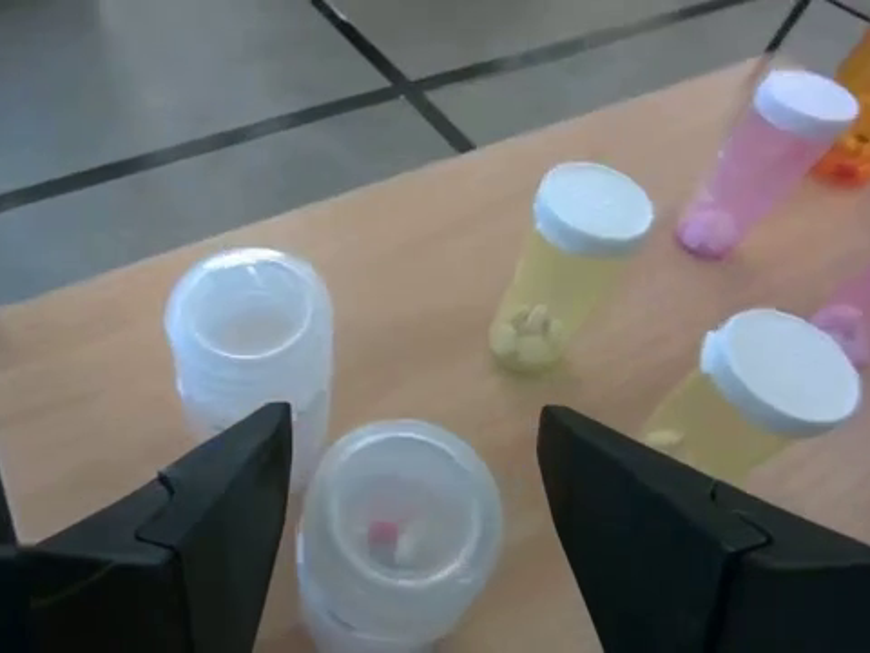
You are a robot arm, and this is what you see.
Query: If a depth map placed the white cap at (778, 365) at the distance where the pink bottle at (802, 111) really is, would the mapped distance for the white cap at (778, 365) be too high or too low?
Result: Too high
Query: If someone said the white cap at (778, 365) is farther from the camera than the pink bottle at (802, 111), would they be right or wrong?
Result: Wrong
Query: If a printer prints this photo starting from its top edge, which of the pink bottle at (802, 111) or the white cap at (778, 365) gets printed first?
Result: The pink bottle
